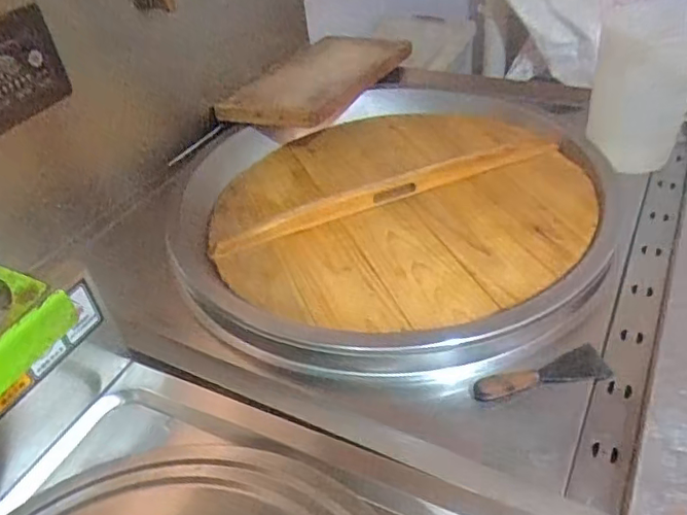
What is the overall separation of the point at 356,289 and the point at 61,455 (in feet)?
1.48

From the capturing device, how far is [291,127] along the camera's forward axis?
1274mm

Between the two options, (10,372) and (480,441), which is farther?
(480,441)

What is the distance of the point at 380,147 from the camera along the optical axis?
4.085 ft

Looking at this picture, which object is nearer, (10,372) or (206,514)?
(10,372)

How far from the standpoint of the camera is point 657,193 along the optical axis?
1127mm

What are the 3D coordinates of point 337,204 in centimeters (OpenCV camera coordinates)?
(-1.0, -9.4, 105.3)

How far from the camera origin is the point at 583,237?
96.8 cm

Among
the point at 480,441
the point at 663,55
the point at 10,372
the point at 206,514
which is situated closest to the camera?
the point at 10,372

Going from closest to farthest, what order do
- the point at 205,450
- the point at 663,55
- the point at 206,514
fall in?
the point at 206,514 → the point at 205,450 → the point at 663,55

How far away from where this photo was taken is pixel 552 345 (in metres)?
0.82

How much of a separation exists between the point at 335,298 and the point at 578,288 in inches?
14.08

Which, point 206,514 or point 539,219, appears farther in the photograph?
point 539,219

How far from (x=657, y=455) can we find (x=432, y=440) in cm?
24.8

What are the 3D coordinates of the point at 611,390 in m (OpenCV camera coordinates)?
(0.357, 0.177, 0.788)

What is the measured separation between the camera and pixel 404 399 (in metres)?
0.79

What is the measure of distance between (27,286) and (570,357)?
0.68 meters

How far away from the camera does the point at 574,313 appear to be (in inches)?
33.14

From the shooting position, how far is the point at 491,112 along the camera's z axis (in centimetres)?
128.1

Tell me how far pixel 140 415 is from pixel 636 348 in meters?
0.68

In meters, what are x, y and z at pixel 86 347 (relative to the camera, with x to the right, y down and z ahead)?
(-0.342, 0.120, 0.790)

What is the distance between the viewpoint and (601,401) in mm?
776

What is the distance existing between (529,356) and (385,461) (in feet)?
0.92
